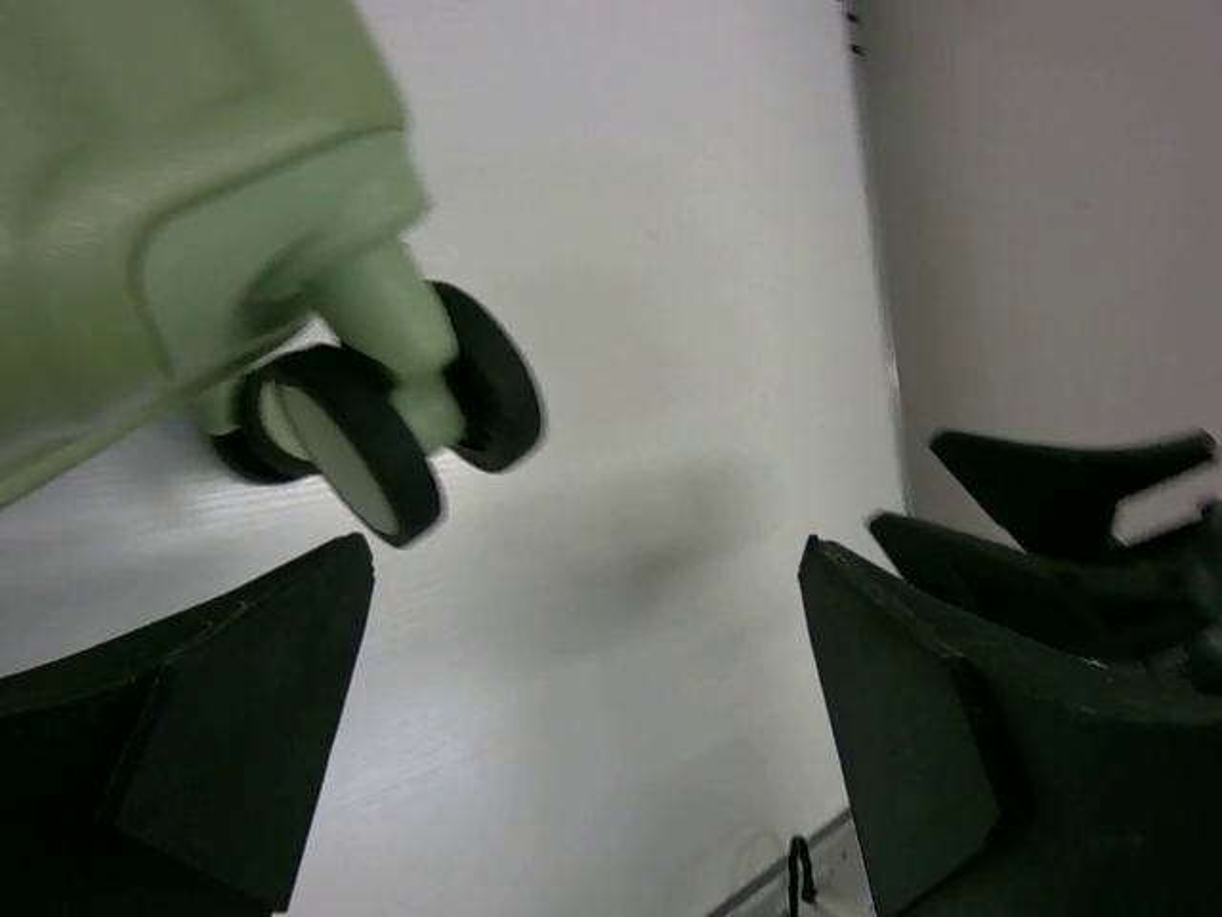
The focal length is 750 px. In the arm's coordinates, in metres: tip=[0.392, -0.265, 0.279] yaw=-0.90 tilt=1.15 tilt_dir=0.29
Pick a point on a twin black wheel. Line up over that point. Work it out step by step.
Twin black wheel: pixel (325, 390)
Where the gripper would land: (248, 560)
Offset right in the picture ~ -0.036 m (measured in the arm's xy plane; from this camera angle, the point appears right of the landing spot)
Offset up in the picture ~ 0.036 m
Picture right, in the arm's axes = (cos(yaw), sin(yaw)) = (cos(-0.90), sin(-0.90)) = (0.622, -0.783)
Picture up, in the arm's axes = (-sin(yaw), cos(yaw)) = (0.783, 0.622)
Move = offset right * picture right + offset up * picture up = -0.036 * (0.622, -0.783) + 0.036 * (0.783, 0.622) = (0.006, 0.051) m
New position = tip + move = (0.392, -0.265) + (0.006, 0.051) = (0.398, -0.214) m
Distance to move = sqrt(0.006**2 + 0.051**2) = 0.051 m
Lined up already (within 0.02 m)? 0.051 >= 0.02, so no
